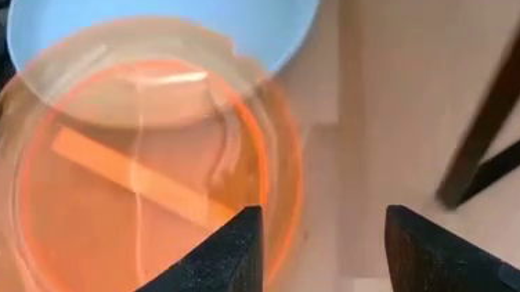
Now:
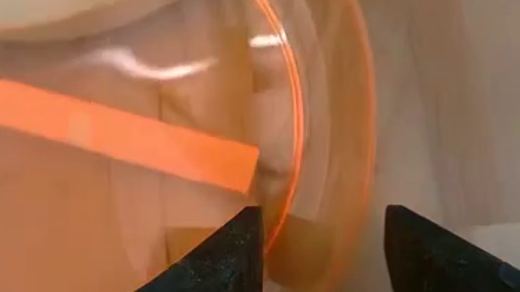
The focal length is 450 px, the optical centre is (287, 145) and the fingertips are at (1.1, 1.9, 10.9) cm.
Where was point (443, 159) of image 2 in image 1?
[342, 236]
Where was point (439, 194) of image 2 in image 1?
[338, 255]
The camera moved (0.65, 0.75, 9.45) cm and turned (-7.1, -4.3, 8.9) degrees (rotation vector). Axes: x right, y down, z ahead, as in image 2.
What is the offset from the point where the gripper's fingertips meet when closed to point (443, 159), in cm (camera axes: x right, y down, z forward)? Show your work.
In image 1: (342, 236)
Lens distortion: small
Corrected for the turn = (342, 236) rotated by (7.1, 4.3, -8.9) degrees = (385, 168)
Parallax in x = 385 − 443 = -58 px
Pixels from centre = 385 − 287 = 98 px
Depth = (focal length × move right − pixels from centre × move ahead) / parallax = (450 × 0.65 − 98 × 9.45) / (-58) = (292.5 − 926.1) / (-58) = -633.6 / (-58) = 10.9 cm
Right of the camera = (x − centre x) × depth / focal length = (443 − 287) × 10.9 / 450 = 3.8 cm
Down from the camera = (y − centre y) × depth / focal length = (159 − 145) × 10.9 / 450 = 0.3 cm
From the fingertips = (right, down, depth) − fingertips = (3.8, 0.3, 10.9) − (1.1, 1.9, 10.9) = (2.7, -1.6, 0.0) cm
If I closed now, would that point be between the fingertips? maybe
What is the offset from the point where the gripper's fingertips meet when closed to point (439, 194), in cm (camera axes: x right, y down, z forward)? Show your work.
In image 1: (338, 255)
Lens distortion: small
Corrected for the turn = (338, 255) rotated by (7.1, 4.3, -8.9) degrees = (383, 187)
Parallax in x = 383 − 439 = -56 px
Pixels from centre = 383 − 287 = 96 px
Depth = (focal length × move right − pixels from centre × move ahead) / parallax = (450 × 0.65 − 96 × 9.45) / (-56) = (292.5 − 907.2) / (-56) = -614.7 / (-56) = 11.0 cm
Right of the camera = (x − centre x) × depth / focal length = (439 − 287) × 11.0 / 450 = 3.7 cm
Down from the camera = (y − centre y) × depth / focal length = (194 − 145) × 11.0 / 450 = 1.2 cm
From the fingertips = (right, down, depth) − fingertips = (3.7, 1.2, 11.0) − (1.1, 1.9, 10.9) = (2.6, -0.7, 0.1) cm
If I closed now, would that point be between the fingertips? maybe
